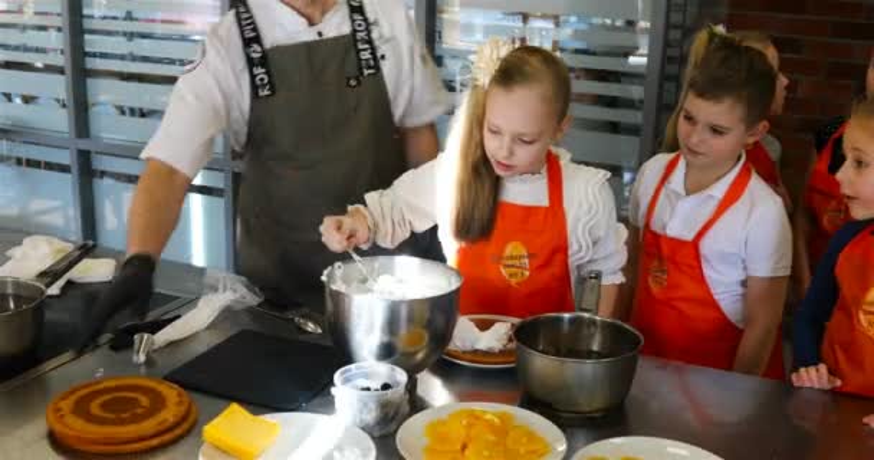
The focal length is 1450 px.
[INFO] camera depth of the round cake at x=120, y=413: 217cm
[INFO] 3D dist the metal bowl on counter at x=393, y=314 to the round cake at x=120, y=413: 43cm
[INFO] the metal bowl on counter at x=393, y=314 width (real): 20cm
[INFO] the small bowl with dark berries at x=371, y=396 physical width: 12cm
